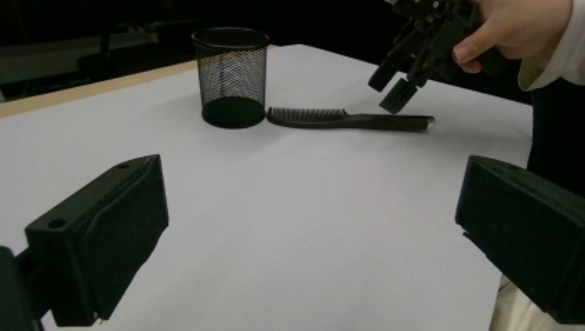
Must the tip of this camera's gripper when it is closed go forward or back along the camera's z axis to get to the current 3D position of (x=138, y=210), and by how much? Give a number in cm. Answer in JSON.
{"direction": "back", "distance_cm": 3.6}

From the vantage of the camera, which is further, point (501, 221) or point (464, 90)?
point (464, 90)

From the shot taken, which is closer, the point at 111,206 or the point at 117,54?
the point at 111,206

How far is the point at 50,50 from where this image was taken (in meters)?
1.37

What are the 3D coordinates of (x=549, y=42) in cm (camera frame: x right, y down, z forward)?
(26.4, -12.6, 30.2)

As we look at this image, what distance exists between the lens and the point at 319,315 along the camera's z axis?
7.42 inches

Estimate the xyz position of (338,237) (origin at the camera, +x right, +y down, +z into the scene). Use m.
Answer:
(0.039, 0.059, 0.242)

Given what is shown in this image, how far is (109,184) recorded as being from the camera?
0.07m

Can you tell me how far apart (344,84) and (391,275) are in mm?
382

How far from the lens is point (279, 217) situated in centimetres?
25.5

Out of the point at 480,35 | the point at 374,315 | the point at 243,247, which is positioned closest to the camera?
the point at 374,315

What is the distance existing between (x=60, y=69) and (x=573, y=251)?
1856 mm

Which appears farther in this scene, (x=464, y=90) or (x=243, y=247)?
(x=464, y=90)

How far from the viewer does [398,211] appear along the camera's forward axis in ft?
0.90

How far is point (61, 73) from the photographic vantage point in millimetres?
1433

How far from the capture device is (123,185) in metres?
0.07

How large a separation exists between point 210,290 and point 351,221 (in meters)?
0.13

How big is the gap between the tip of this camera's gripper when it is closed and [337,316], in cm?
11.9

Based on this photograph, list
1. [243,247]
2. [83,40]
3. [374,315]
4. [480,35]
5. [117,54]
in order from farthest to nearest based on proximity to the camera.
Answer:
[83,40] → [117,54] → [480,35] → [243,247] → [374,315]

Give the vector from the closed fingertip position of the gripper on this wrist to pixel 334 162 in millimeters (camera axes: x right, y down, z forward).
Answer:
(37, -10, 217)

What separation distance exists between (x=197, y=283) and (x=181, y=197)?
0.09 m

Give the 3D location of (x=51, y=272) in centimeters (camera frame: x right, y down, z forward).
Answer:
(-4.6, 2.0, 5.6)

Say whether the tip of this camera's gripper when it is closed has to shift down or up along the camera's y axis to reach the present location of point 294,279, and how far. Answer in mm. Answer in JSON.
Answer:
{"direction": "down", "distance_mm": 73}

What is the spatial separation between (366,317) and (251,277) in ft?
0.26

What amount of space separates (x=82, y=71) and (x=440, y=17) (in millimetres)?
1257

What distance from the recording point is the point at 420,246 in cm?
24.1

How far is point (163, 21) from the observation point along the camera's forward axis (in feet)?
3.46
